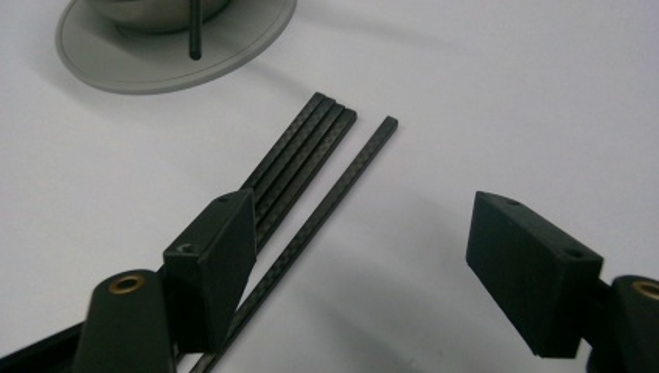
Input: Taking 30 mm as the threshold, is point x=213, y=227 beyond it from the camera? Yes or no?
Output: yes
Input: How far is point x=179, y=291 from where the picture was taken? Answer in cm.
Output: 6.4
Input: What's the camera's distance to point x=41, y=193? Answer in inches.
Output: 6.5
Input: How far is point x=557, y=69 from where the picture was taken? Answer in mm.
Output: 177
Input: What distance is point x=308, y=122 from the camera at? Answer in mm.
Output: 165
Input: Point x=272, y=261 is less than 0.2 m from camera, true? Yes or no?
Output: yes
